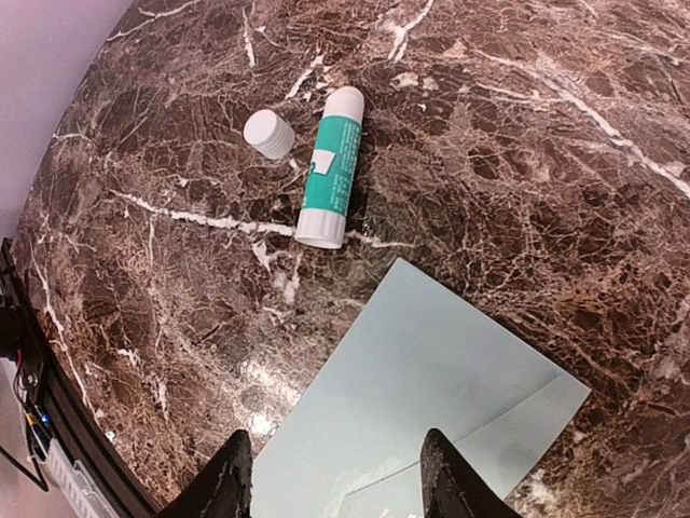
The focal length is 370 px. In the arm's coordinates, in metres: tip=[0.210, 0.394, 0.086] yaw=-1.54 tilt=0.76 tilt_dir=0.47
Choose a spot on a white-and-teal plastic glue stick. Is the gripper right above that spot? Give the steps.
White-and-teal plastic glue stick: pixel (334, 159)
Spot straight below the gripper: (397, 405)
Offset right in the image ≈ -0.022 m
Offset up in the image ≈ 0.117 m
Image right, in the arm's axes = (cos(yaw), sin(yaw)) = (cos(-1.54), sin(-1.54)) = (0.031, -1.000)
Image up, in the arm's axes = (-sin(yaw), cos(yaw)) = (1.000, 0.031)
Move = offset right * image right + offset up * image up = -0.022 * (0.031, -1.000) + 0.117 * (1.000, 0.031) = (0.116, 0.026) m
Target = tip + move = (0.210, 0.394) + (0.116, 0.026) = (0.326, 0.420) m
Length of the move = sqrt(0.116^2 + 0.026^2) = 0.119 m
Lined up (within 0.02 m)? 0.119 >= 0.02, so no
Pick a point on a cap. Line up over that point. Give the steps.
Cap: pixel (270, 134)
Spot straight below the gripper: (397, 405)
Offset right in the image ≈ -0.062 m
Offset up in the image ≈ 0.142 m
Image right, in the arm's axes = (cos(yaw), sin(yaw)) = (cos(-1.54), sin(-1.54)) = (0.031, -1.000)
Image up, in the arm's axes = (-sin(yaw), cos(yaw)) = (1.000, 0.031)
Move = offset right * image right + offset up * image up = -0.062 * (0.031, -1.000) + 0.142 * (1.000, 0.031) = (0.140, 0.066) m
Target = tip + move = (0.210, 0.394) + (0.140, 0.066) = (0.350, 0.460) m
Length of the move = sqrt(0.140^2 + 0.066^2) = 0.155 m
Lined up before moving (within 0.02 m)? 0.155 >= 0.02, so no
